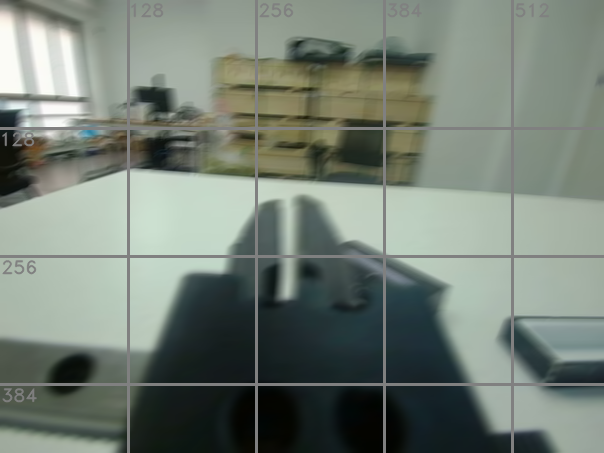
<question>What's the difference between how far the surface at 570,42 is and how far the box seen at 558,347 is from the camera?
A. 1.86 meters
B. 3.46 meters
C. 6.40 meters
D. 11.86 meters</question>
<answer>A.</answer>
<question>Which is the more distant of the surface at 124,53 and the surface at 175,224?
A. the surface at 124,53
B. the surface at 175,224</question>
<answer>A.</answer>
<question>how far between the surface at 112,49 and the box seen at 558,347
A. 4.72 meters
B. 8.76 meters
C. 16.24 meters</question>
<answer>A.</answer>
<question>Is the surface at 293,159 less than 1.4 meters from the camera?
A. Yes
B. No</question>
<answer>B.</answer>
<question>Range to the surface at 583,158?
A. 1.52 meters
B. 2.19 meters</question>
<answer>B.</answer>
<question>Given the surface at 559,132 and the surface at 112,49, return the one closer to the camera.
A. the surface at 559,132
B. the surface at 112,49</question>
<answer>A.</answer>
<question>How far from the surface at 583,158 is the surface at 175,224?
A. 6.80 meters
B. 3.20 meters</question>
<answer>B.</answer>
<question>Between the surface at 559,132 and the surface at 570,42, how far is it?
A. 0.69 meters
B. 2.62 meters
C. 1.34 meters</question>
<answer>A.</answer>
